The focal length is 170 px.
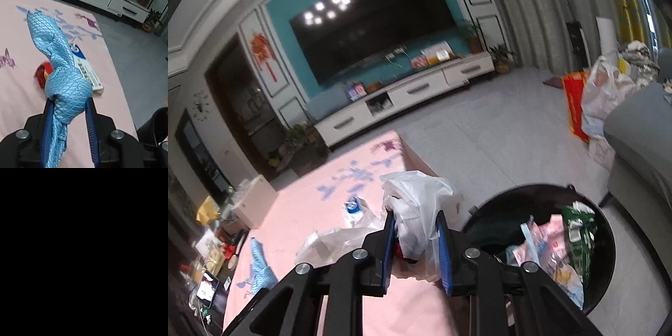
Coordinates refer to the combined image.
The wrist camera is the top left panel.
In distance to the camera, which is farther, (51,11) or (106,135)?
(51,11)

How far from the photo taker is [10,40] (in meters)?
0.323

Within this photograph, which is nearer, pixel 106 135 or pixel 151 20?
pixel 106 135

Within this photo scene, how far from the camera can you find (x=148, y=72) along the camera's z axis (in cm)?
149.0

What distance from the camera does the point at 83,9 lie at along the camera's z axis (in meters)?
1.904

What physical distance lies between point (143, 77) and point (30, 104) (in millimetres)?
1283

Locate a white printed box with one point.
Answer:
[89,74]

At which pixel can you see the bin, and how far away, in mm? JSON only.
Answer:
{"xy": [162, 123], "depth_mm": 413}

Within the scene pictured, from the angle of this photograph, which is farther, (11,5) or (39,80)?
(11,5)

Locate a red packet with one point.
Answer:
[44,72]

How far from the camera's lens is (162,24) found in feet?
8.070

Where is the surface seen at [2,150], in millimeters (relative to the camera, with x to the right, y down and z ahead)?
(-34, 30, 64)

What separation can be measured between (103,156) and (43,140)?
2.9 cm

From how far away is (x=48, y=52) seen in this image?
13.2 centimetres

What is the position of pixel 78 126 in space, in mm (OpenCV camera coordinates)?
(-7, 67, 259)

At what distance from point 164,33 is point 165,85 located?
1472 millimetres

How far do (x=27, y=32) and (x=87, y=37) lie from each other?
0.613 feet

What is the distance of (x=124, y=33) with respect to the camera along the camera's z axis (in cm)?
193.0

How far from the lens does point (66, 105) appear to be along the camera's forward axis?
111 mm

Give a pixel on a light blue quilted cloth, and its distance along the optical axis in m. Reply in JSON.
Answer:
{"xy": [57, 60], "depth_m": 0.129}

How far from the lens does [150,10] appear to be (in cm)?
228.0
